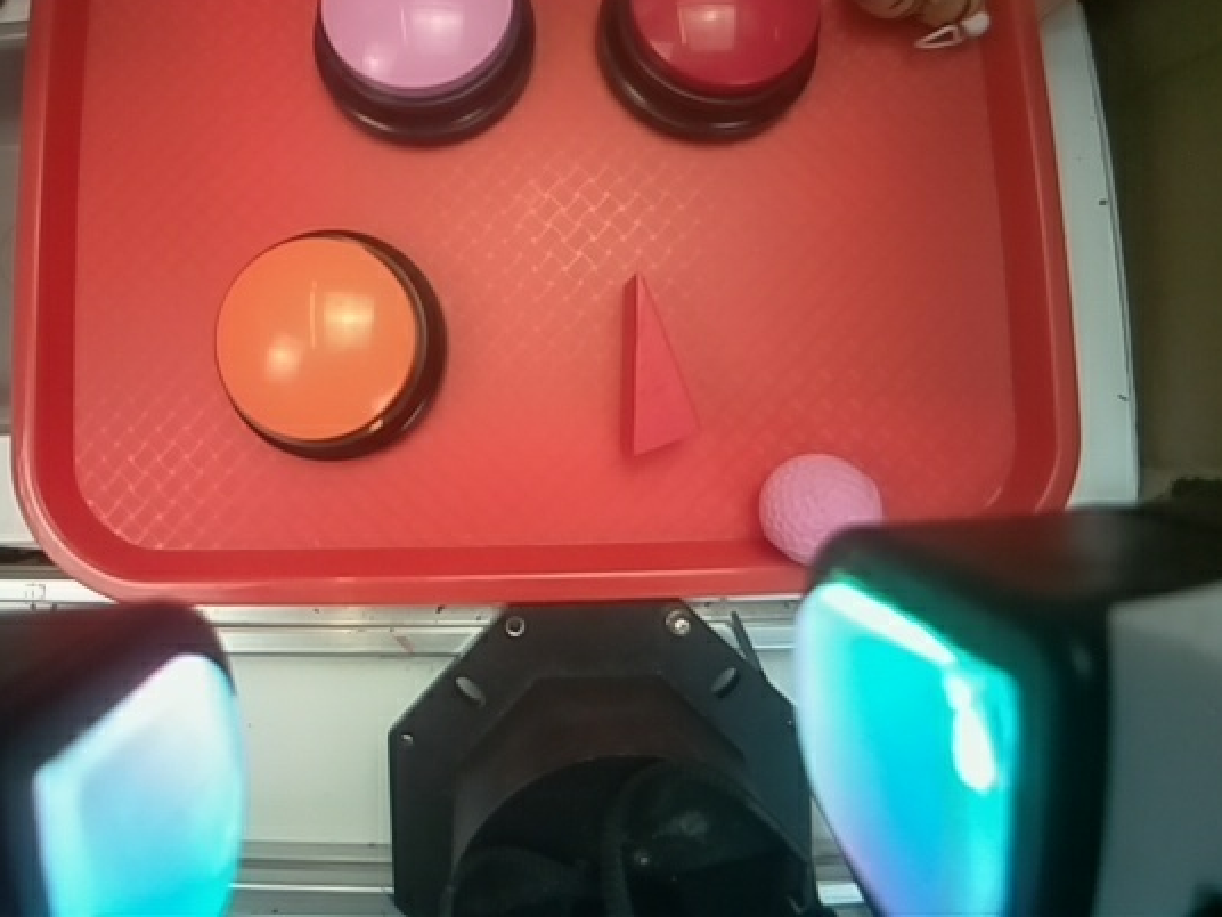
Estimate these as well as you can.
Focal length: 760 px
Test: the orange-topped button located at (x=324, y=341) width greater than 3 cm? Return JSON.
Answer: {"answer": true}
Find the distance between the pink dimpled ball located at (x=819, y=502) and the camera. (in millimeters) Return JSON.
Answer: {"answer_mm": 271}
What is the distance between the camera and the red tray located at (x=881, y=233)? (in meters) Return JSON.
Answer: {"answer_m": 0.30}
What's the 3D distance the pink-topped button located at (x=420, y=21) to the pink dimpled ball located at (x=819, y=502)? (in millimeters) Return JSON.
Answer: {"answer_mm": 227}
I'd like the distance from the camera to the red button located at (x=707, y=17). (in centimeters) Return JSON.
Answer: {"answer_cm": 27}
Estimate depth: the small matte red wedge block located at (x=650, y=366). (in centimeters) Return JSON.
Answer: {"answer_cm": 28}
